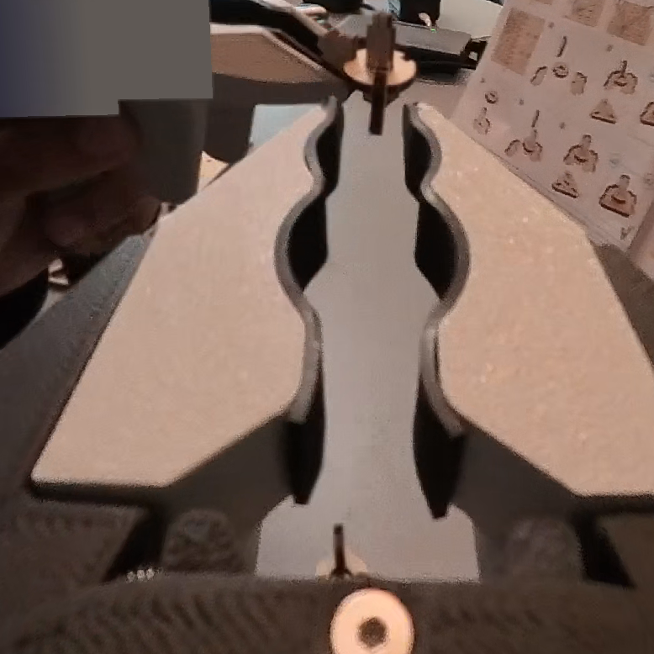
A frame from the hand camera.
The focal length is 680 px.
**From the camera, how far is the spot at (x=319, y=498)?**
10.3 inches

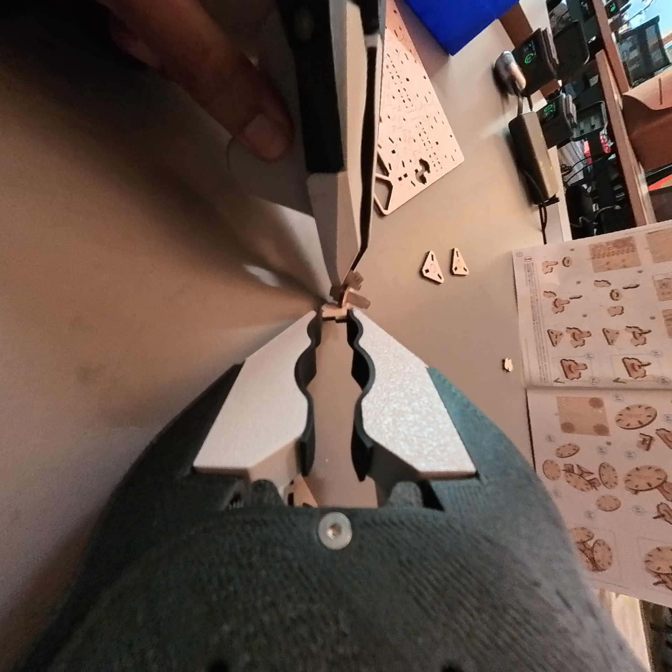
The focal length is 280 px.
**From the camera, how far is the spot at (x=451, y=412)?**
3.1 inches

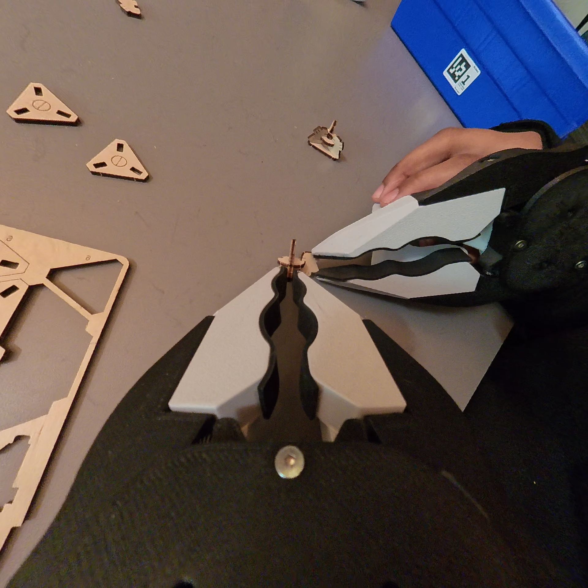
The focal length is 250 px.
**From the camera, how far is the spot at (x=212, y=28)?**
8.6 inches

